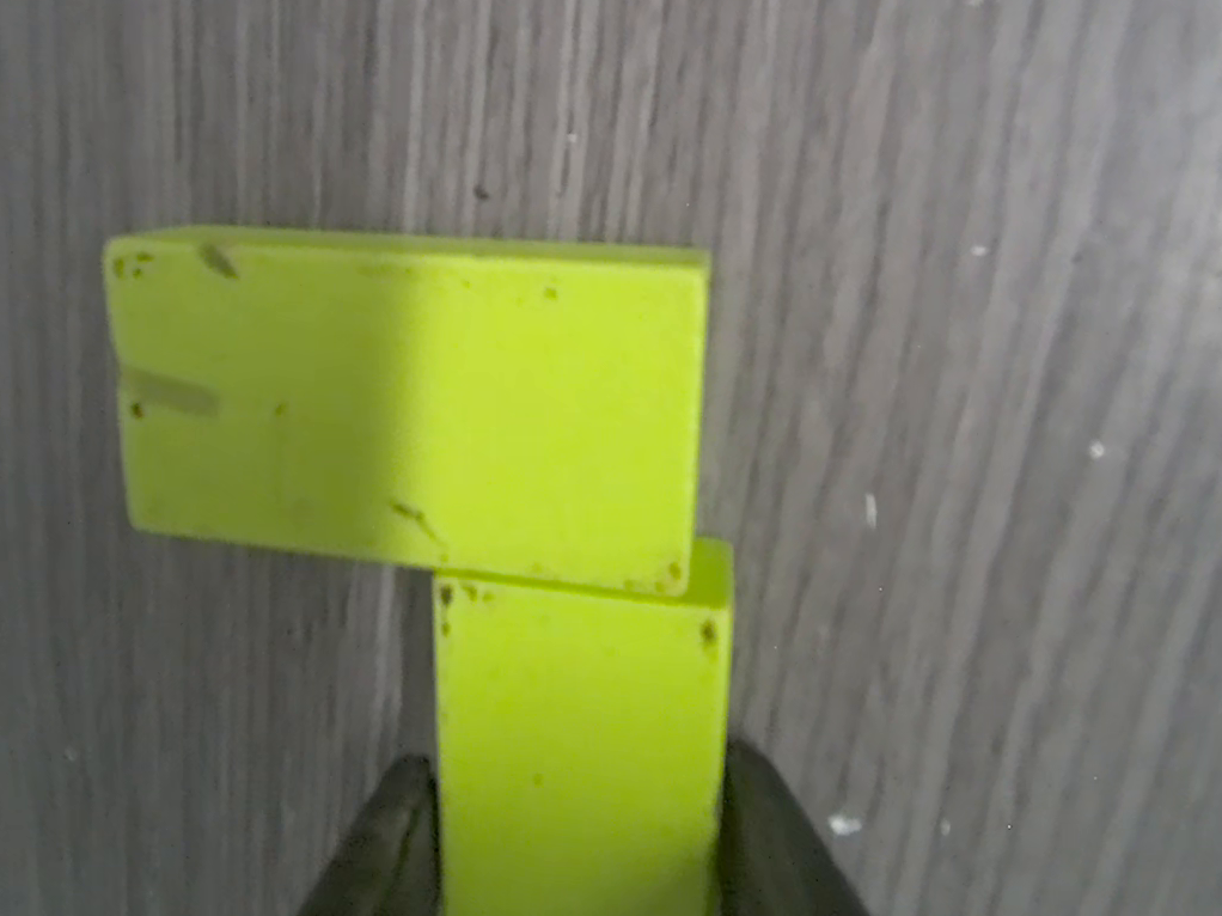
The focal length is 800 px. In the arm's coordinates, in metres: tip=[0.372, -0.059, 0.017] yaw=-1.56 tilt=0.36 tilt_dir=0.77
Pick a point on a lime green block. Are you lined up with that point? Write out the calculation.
Lime green block: at (576, 682)
Spot straight below the gripper: (567, 805)
Offset right in the picture: about 0.003 m
Offset up in the picture: about 0.023 m
Picture right, in the arm's axes = (cos(yaw), sin(yaw)) = (cos(-1.56), sin(-1.56)) = (0.011, -1.000)
Picture up, in the arm's axes = (-sin(yaw), cos(yaw)) = (1.000, 0.011)
Move = offset right * picture right + offset up * picture up = 0.003 * (0.011, -1.000) + 0.023 * (1.000, 0.011) = (0.023, -0.003) m
Target = tip + move = (0.372, -0.059) + (0.023, -0.003) = (0.395, -0.062) m
Distance to move = sqrt(0.023^2 + (-0.003)^2) = 0.023 m
Lined up (within 0.02 m)? 0.023 >= 0.02, so no
